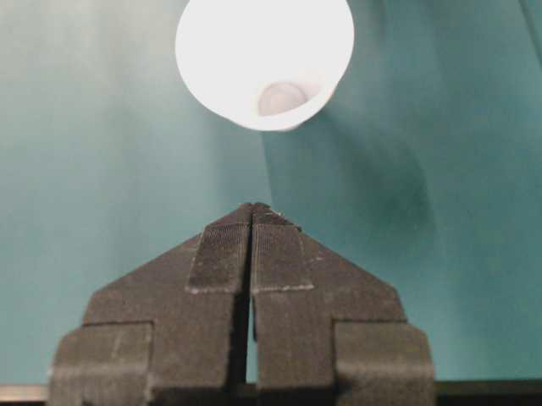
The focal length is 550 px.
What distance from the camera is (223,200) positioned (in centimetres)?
30.7

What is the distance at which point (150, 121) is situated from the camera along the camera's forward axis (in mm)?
320

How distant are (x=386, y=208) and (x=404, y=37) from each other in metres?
0.101

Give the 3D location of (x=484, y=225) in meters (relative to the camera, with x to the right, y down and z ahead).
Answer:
(0.115, 0.008, 0.292)

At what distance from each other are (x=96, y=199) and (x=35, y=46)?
10.6 centimetres

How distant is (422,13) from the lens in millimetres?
318

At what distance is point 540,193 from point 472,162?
0.039 metres

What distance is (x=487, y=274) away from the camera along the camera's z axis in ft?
0.944

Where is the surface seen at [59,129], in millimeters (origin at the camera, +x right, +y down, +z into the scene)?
(-123, -48, 324)

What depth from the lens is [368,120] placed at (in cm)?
30.9

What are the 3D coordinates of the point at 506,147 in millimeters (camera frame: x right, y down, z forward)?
(130, -34, 299)

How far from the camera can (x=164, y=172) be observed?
0.314 m

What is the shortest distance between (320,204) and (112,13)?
0.569 ft

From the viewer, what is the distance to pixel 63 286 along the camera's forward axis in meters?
0.307

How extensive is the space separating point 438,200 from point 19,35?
0.268 meters

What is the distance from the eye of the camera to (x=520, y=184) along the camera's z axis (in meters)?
0.295

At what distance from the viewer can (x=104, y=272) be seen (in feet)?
1.004

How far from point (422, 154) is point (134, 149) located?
16.3 centimetres
